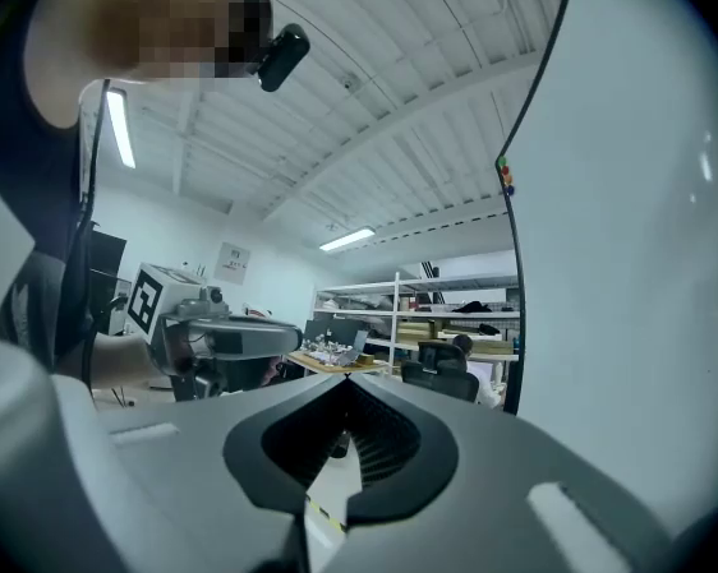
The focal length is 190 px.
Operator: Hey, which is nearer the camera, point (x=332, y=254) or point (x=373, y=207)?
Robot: point (x=373, y=207)
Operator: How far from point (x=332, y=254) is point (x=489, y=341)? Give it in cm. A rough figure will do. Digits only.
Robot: 339
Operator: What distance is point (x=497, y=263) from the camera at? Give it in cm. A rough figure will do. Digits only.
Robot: 408
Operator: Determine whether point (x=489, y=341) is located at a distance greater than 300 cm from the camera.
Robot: no
